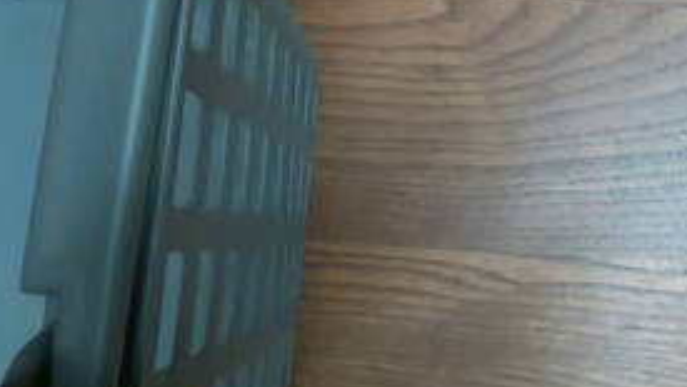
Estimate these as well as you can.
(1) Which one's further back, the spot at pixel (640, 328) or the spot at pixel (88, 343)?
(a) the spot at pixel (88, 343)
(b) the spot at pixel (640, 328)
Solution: (b)
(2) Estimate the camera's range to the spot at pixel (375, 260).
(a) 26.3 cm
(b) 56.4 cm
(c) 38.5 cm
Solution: (c)
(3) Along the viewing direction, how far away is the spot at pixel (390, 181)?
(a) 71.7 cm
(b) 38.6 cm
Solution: (b)
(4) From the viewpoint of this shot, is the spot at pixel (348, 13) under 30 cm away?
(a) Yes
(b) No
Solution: (b)
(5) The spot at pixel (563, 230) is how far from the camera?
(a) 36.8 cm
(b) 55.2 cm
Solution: (a)
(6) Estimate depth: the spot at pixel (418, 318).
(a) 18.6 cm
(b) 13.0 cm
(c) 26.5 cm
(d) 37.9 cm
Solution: (d)
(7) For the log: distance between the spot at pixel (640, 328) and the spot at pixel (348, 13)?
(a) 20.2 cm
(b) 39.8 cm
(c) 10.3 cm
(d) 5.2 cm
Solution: (a)
